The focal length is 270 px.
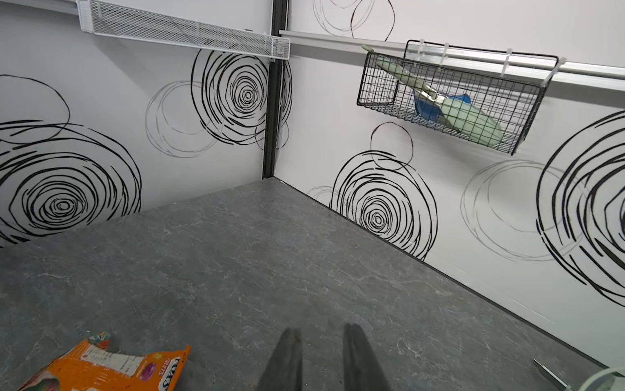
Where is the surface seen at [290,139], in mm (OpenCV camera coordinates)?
(-73, -180, 925)

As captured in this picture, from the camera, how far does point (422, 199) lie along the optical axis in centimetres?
66.0

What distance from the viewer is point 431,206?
2.124 feet

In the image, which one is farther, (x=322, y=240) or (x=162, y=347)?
(x=322, y=240)

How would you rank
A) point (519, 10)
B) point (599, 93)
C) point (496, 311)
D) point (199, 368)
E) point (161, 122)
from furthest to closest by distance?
point (161, 122)
point (496, 311)
point (519, 10)
point (599, 93)
point (199, 368)

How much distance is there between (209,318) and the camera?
17.35 inches

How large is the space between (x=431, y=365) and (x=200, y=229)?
51.0 centimetres

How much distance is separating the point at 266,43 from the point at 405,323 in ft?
2.357

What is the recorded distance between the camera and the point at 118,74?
59.0cm

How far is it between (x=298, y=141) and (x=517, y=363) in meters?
0.730

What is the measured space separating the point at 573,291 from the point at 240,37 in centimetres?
87.8

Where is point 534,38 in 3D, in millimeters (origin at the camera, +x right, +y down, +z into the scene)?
(382, -253, 444)

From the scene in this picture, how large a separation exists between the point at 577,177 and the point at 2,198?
1.046 m

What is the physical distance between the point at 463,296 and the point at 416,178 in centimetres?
25.7

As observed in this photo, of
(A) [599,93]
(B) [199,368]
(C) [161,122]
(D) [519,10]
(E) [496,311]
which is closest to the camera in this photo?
(B) [199,368]

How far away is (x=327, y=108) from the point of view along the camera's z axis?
0.795m

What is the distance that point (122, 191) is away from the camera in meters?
0.678

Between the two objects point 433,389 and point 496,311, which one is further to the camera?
point 496,311

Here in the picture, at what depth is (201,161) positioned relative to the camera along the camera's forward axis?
800mm

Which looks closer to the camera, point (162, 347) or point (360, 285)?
point (162, 347)

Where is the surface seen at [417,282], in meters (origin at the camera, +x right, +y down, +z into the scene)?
(0.221, 0.169, 0.576)

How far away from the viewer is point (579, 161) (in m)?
0.451

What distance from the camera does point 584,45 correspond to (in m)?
0.407
